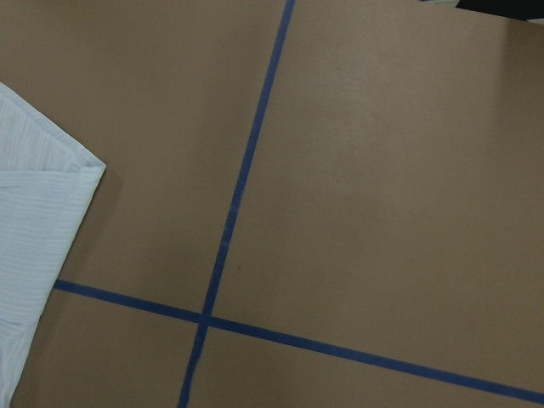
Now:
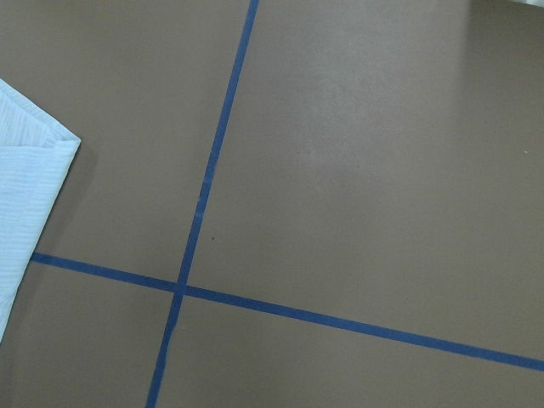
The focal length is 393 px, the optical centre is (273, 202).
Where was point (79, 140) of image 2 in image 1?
[104, 166]
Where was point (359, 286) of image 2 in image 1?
[389, 321]
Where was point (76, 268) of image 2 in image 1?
[99, 296]
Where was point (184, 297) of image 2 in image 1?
[209, 328]
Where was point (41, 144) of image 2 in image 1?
[65, 168]
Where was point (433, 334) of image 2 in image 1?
[465, 374]
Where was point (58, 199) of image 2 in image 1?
[82, 225]
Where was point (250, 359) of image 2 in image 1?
[276, 396]
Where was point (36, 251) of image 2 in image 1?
[60, 278]
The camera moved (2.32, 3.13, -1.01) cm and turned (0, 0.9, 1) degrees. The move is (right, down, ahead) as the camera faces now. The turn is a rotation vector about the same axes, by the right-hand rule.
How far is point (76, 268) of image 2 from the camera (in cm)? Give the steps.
Match in image 1: (99, 296)
Lens distortion: small
Corrected for the turn = (99, 296) rotated by (0, -0.9, -1) degrees = (93, 300)
Parallax in y = 300 - 268 = 32 px
Pixels from centre = 300 - 202 = 98 px
Depth = (focal length * move down - pixels from centre * move ahead) / parallax = (393 * 3.13 - 98 * (-1.01)) / 32 = (1230.09 - (-98.98)) / 32 = 1329.07 / 32 = 41.5 cm
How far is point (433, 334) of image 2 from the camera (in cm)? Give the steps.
Match in image 1: (465, 374)
Lens distortion: small
Corrected for the turn = (465, 374) rotated by (0, -0.9, -1) degrees = (460, 369)
Parallax in y = 369 - 334 = 35 px
Pixels from centre = 369 - 202 = 167 px
Depth = (focal length * move down - pixels from centre * move ahead) / parallax = (393 * 3.13 - 167 * (-1.01)) / 35 = (1230.09 - (-168.67)) / 35 = 1398.76 / 35 = 40.0 cm
